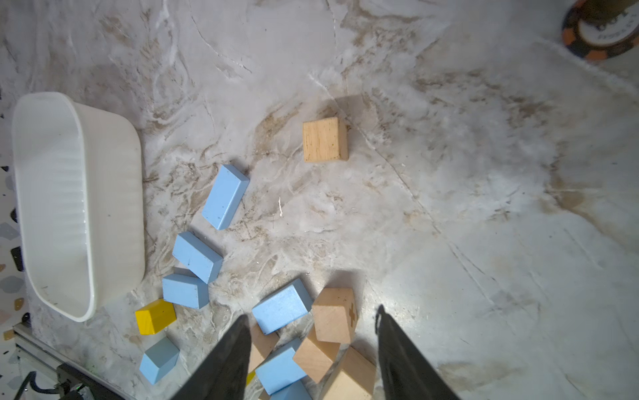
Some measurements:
Query: Tapping the wooden cube at (324, 132) on its left side as the camera sees it: will that move the wooden cube at (324, 132) away from the yellow cube at (156, 315)?
A. yes
B. no
Result: A
Query: Were the yellow cube at (156, 315) swapped with the poker chip at (580, 35), would the yellow cube at (156, 315) move toward the left side of the frame?
A. no
B. yes
Result: A
Query: If the poker chip at (580, 35) gets picked up only if it is not closer to the camera than the blue block at (231, 182), does the poker chip at (580, 35) get picked up?
A. yes
B. no
Result: B
Query: Which way do you tap the poker chip at (580, 35), right or left in this view, to close the gap between it and the blue block at (231, 182)?
A. left
B. right
Result: A
